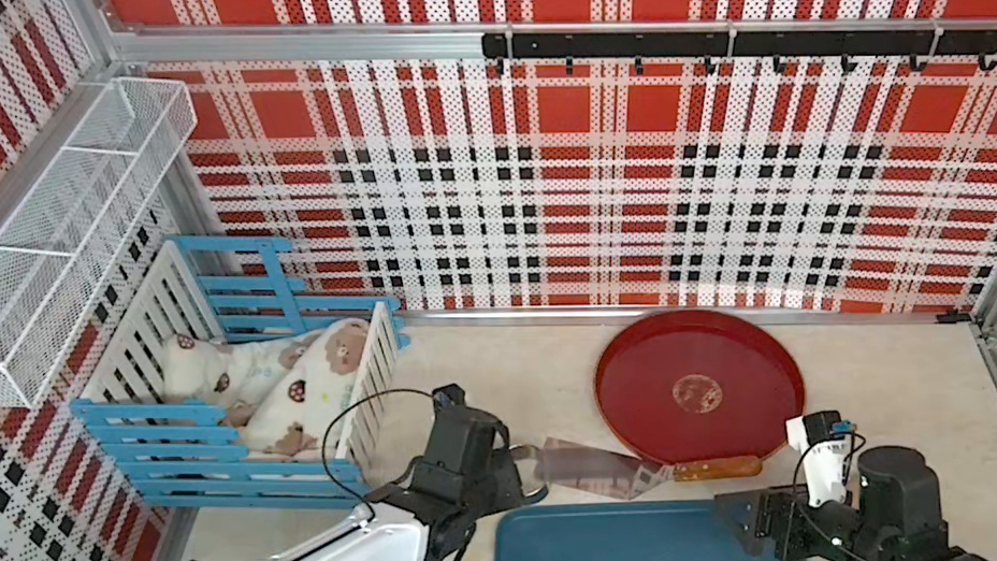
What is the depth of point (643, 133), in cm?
105.0
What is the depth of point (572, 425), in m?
1.10
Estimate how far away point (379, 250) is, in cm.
120.8
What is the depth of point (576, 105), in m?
1.01
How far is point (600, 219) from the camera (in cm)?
116.6
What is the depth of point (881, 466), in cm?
68.2
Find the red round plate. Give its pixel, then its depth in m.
(674, 388), 1.144 m
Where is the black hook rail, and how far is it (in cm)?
(913, 45), 90.5 cm
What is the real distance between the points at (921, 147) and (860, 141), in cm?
8.6
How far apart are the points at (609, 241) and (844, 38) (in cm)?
44.3
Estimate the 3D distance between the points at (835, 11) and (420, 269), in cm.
68.4
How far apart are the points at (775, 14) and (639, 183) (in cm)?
28.6
